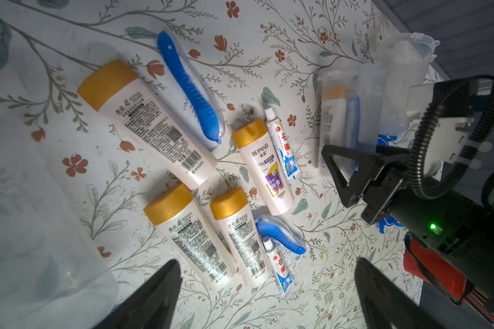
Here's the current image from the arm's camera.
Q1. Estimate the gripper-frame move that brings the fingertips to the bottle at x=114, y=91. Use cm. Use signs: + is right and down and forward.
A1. (-12.0, -6.8, 9.5)

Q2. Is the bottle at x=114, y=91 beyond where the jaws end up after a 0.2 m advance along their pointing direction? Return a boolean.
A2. false

